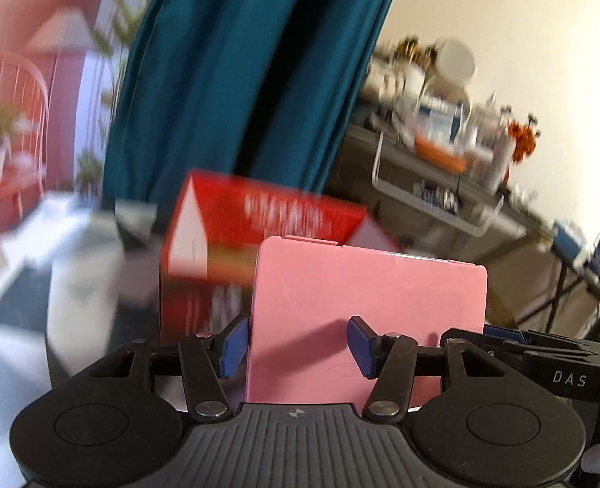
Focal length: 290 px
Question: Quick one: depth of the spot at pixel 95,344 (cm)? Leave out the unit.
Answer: 25.0

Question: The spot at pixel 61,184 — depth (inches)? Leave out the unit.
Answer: 27.3

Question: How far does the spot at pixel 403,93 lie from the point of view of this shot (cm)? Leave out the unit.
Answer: 86.7

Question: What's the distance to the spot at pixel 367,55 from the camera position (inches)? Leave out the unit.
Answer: 21.4

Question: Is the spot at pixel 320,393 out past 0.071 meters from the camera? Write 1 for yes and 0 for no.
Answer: 1

